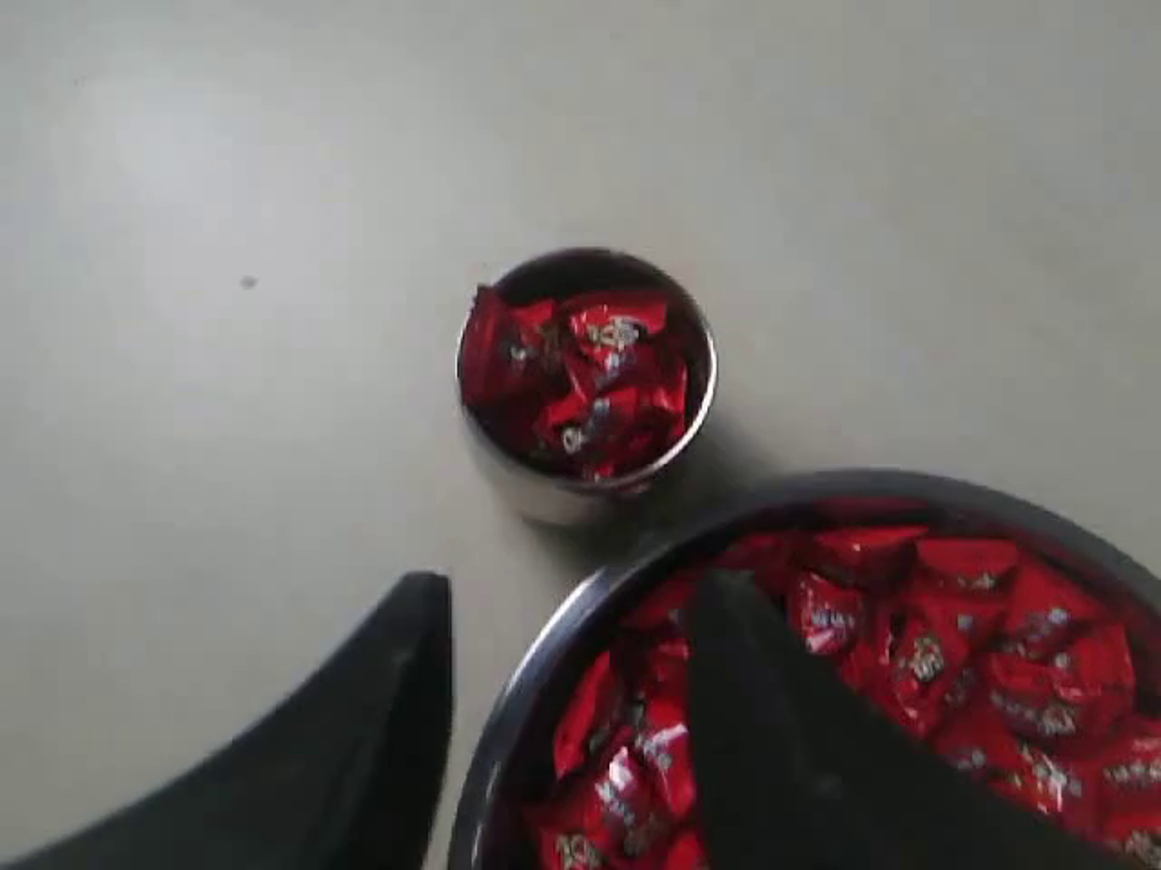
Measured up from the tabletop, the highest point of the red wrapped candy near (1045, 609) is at 27 mm.
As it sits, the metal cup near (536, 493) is 78 mm tall.
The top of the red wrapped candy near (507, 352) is 85 mm above the tabletop.
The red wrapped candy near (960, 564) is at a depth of 259 mm.
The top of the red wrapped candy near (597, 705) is 29 mm above the tabletop.
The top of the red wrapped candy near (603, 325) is 73 mm above the tabletop.
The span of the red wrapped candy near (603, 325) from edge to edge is 17 mm.
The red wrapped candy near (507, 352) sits 224 mm from the camera.
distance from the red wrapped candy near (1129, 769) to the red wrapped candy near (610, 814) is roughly 149 mm
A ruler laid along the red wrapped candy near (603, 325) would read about 24 mm.
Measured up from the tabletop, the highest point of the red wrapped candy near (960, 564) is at 32 mm.
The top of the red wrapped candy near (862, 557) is 28 mm above the tabletop.
